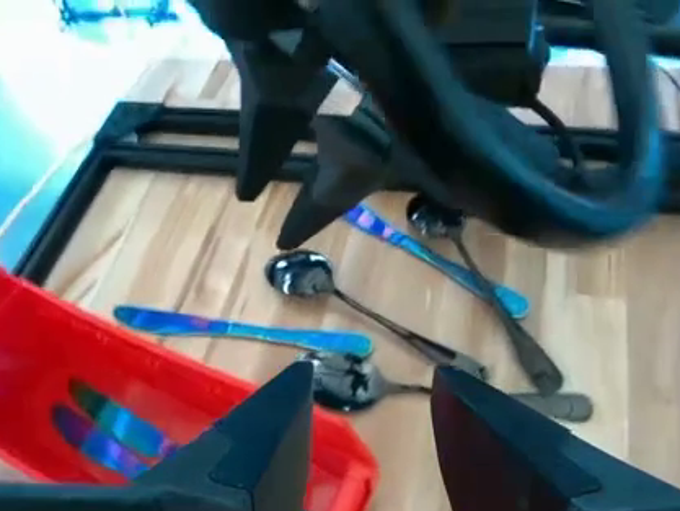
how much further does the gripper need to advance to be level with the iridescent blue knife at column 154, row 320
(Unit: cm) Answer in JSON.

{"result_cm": 31.9}

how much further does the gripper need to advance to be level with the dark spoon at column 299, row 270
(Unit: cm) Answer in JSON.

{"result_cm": 32.5}

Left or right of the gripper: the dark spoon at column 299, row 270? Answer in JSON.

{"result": "left"}

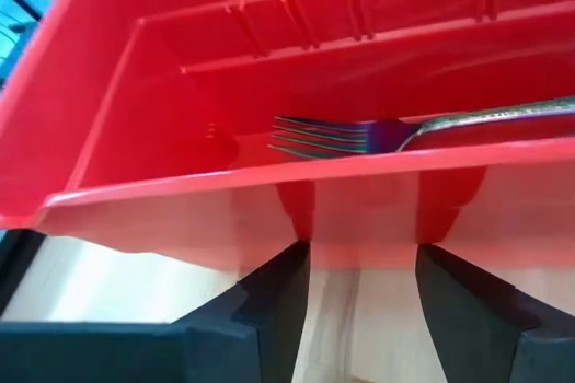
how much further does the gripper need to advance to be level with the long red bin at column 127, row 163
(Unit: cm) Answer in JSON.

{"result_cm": 3.6}

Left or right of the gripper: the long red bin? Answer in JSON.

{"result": "left"}

